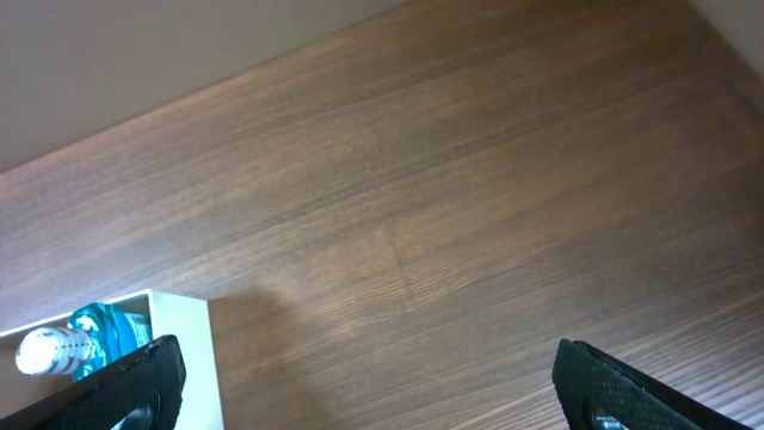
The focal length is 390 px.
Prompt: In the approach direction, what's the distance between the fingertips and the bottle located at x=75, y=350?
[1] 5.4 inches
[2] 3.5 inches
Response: 1

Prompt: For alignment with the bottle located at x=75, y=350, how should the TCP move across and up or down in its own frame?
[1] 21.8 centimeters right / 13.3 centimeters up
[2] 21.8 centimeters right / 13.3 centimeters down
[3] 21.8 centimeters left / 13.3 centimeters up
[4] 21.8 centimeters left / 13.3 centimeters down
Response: 4

